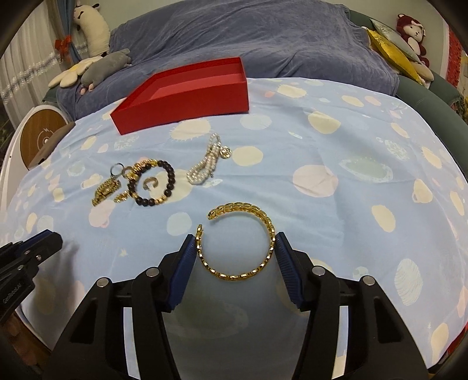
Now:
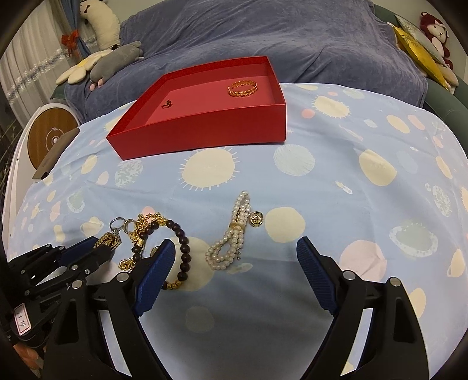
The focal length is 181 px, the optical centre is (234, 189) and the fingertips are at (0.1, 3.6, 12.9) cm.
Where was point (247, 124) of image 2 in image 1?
[219, 98]
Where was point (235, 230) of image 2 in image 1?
[209, 156]
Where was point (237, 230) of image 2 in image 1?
[210, 156]
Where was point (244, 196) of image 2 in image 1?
[215, 135]
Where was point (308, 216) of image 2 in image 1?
[265, 150]
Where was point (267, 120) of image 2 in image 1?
[233, 95]
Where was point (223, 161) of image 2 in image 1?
[202, 124]
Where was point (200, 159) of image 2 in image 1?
[185, 125]
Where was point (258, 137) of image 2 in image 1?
[228, 108]
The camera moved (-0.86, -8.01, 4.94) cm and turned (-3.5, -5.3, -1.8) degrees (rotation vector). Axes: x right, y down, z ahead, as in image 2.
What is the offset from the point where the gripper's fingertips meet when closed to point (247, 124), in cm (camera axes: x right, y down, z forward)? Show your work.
Match in image 1: (219, 98)
Lens distortion: too large to triangulate
Depth: about 18.5 cm
Right of the camera: about 1.4 cm
Down from the camera: about -7.1 cm
Offset = (right, down, depth) - fingertips = (1.4, -7.1, 18.5) - (0.1, 3.6, 12.9) = (1.3, -10.7, 5.6) cm
Is that point where the fingertips would close? no
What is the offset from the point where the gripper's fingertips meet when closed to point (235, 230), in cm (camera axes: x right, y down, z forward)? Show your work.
Match in image 1: (209, 156)
Lens distortion: small
Corrected for the turn = (209, 156) rotated by (3.5, 5.3, 1.8) degrees = (227, 144)
Disparity in y = 144 - 230 = -86 px
Pixels from centre = 144 - 189 = -45 px
Depth = (focal length * move down - pixels from centre * move ahead) / disparity = (181 * (-8.01) - (-45) * 4.94) / (-86) = (-1449.81 - (-222.3)) / (-86) = -1227.51 / (-86) = 14.3 cm
Right of the camera = (x - centre x) * depth / focal length = (235 - 234) * 14.3 / 181 = 0.1 cm
Down from the camera = (y - centre y) * depth / focal length = (230 - 189) * 14.3 / 181 = 3.2 cm
Offset = (right, down, depth) - fingertips = (0.1, 3.2, 14.3) - (0.1, 3.6, 12.9) = (0.0, -0.4, 1.4) cm
Is that point where the fingertips would close? maybe
